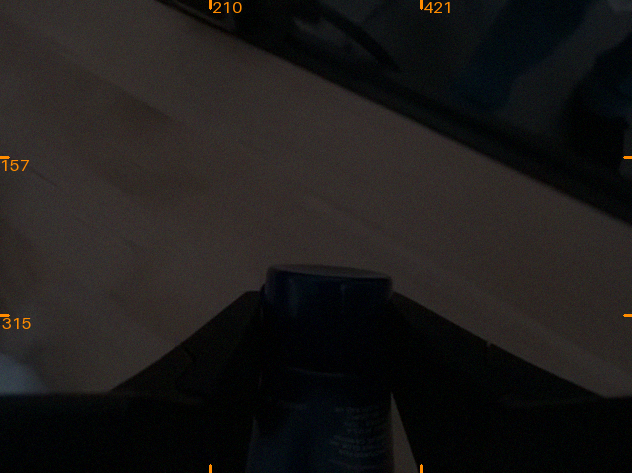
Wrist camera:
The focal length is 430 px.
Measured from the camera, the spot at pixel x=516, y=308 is 18.3 cm away.
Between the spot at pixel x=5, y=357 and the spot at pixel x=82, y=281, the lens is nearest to the spot at pixel x=5, y=357.
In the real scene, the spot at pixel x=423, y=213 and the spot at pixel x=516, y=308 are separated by 5.5 cm, point to point.
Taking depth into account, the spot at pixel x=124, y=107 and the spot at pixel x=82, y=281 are 9.5 cm apart.
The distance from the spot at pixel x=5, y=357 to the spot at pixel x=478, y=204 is 21.5 cm.
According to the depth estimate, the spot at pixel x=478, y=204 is 19.7 cm from the camera.
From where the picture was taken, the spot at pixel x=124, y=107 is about 22.0 cm away.
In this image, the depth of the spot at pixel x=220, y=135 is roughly 21.3 cm.
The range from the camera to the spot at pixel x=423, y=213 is 19.7 cm.
